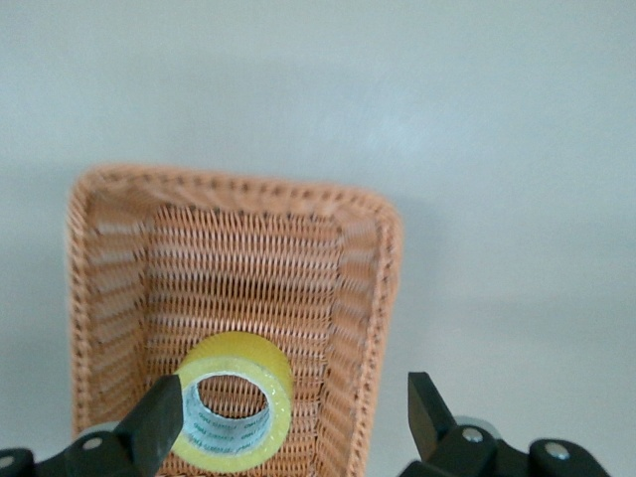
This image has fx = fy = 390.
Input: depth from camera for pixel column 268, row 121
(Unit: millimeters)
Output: Around 319 millimeters.
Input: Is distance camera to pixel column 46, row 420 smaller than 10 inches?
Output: Nope.
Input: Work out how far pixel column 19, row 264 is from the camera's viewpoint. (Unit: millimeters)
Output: Around 337 millimeters.
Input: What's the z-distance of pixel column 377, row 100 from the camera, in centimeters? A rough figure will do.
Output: Around 32 centimeters.
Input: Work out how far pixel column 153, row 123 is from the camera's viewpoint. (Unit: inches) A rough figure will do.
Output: Around 12 inches.
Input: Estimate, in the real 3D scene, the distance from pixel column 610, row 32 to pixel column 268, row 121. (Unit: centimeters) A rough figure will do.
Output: Around 29 centimeters.
